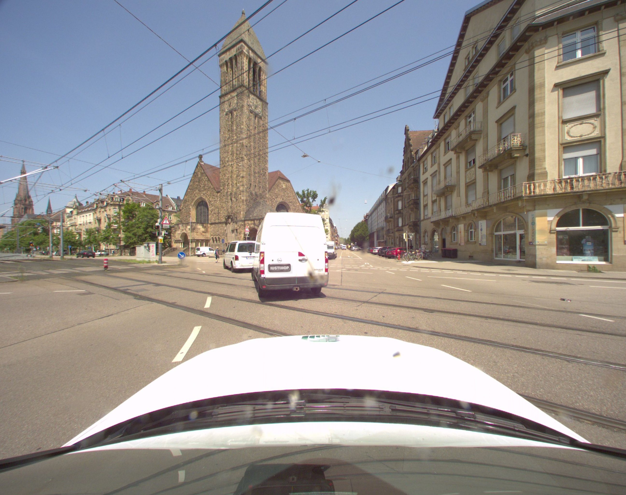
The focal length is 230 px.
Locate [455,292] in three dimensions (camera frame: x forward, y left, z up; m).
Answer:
(7.66, -4.53, -1.50)

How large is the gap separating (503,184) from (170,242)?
6511cm

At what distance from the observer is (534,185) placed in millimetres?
15153

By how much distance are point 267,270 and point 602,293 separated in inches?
425

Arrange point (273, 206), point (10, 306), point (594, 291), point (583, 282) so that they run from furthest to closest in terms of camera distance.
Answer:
point (273, 206)
point (583, 282)
point (594, 291)
point (10, 306)

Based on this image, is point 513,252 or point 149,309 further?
point 513,252

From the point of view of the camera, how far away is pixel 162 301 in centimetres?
677

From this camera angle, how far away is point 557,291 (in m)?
8.11

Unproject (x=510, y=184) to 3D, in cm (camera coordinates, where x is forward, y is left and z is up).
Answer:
(1793, -1479, 469)

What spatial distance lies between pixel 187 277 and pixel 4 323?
7084 mm

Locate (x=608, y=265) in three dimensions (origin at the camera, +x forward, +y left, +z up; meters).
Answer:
(13.61, -16.91, -1.11)

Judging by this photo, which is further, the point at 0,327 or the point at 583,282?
the point at 583,282

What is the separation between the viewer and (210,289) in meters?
8.57

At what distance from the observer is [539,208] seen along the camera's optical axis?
1512 centimetres

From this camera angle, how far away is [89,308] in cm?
615

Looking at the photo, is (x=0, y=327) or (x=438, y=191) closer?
(x=0, y=327)

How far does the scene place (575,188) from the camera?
46.4 ft

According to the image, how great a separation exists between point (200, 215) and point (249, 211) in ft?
48.6

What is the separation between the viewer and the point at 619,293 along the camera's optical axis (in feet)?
25.0

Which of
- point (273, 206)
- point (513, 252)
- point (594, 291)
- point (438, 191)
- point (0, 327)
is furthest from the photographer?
point (273, 206)

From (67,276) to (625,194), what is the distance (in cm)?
3208

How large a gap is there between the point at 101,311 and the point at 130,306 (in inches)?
22.9

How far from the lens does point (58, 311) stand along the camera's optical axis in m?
5.88
